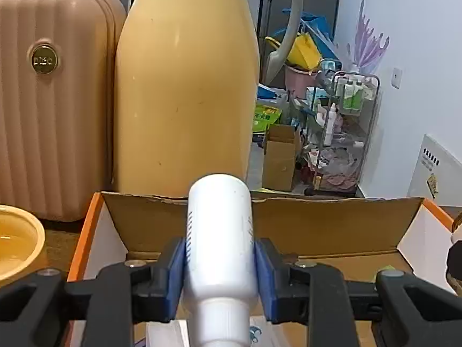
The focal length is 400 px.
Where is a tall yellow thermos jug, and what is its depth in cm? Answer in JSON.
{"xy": [189, 48], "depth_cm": 32.9}
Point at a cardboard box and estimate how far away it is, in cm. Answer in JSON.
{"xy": [281, 138], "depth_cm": 218.2}
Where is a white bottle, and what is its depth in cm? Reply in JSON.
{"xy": [221, 290], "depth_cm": 12.8}
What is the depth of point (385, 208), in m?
0.38
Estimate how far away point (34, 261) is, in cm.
23.6
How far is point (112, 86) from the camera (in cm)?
36.9
